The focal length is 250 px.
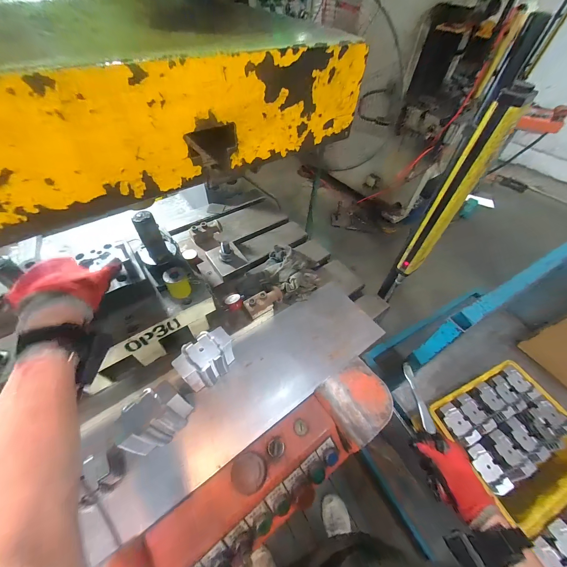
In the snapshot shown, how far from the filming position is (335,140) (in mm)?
2319

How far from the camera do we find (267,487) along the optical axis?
44.2cm

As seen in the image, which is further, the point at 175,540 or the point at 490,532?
the point at 175,540

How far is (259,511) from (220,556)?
81 millimetres

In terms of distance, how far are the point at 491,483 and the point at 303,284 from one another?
0.601 m

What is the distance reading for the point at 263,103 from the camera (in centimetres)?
19.9

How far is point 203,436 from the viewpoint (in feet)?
1.601

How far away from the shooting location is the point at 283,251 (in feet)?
2.412

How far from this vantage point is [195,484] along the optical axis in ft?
1.467

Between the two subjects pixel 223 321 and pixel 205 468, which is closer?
pixel 205 468

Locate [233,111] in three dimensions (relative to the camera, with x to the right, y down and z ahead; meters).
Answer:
(-0.037, -0.128, 0.189)

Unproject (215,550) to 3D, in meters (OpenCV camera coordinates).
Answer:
(-0.107, 0.422, 0.400)

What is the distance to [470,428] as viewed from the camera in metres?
0.613

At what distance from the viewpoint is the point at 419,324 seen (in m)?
1.098

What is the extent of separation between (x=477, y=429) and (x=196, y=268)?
805 mm

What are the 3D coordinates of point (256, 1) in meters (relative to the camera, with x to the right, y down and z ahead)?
(-0.062, -0.663, 0.596)

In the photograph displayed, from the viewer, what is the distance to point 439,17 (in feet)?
4.528

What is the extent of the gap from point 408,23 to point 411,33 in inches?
2.23

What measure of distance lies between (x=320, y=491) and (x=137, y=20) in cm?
141.1

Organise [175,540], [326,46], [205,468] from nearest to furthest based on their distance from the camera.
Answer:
[326,46], [175,540], [205,468]

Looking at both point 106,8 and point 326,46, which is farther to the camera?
point 326,46

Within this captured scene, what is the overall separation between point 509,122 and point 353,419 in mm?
532

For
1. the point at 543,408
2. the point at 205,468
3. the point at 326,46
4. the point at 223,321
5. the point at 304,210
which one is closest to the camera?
the point at 326,46
